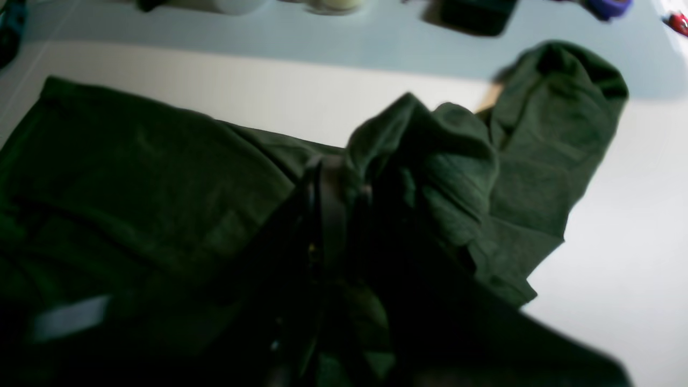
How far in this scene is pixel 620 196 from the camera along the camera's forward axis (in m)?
0.25

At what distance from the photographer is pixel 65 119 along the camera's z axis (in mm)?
334

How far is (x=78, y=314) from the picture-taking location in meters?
0.24

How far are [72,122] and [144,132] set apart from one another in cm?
9.9

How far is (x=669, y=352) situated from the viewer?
0.685 ft

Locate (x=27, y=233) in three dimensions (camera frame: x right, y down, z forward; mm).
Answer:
(-312, 39, 284)

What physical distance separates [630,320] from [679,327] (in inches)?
1.37

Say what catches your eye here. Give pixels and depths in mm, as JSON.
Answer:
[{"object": "t-shirt", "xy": [135, 178], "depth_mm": 292}]

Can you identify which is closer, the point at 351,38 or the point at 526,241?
the point at 526,241

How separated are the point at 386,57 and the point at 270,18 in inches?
6.09

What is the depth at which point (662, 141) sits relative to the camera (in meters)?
0.27

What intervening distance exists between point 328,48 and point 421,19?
0.11m

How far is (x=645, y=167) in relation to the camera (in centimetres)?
25.9

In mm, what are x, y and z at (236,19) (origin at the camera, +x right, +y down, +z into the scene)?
(-134, -215, 362)

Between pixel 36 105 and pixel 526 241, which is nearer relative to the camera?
pixel 526 241

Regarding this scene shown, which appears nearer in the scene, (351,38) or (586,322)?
(586,322)

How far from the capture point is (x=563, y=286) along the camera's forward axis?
0.754ft

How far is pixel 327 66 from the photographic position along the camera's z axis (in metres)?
0.32
